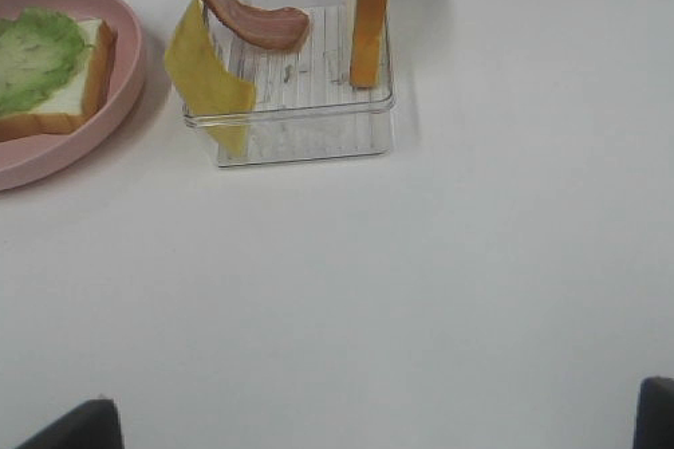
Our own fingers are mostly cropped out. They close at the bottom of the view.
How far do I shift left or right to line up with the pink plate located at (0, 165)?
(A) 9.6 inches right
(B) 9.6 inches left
B
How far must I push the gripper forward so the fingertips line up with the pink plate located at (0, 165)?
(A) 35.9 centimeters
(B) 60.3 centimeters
A
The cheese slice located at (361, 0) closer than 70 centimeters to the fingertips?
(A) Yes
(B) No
A
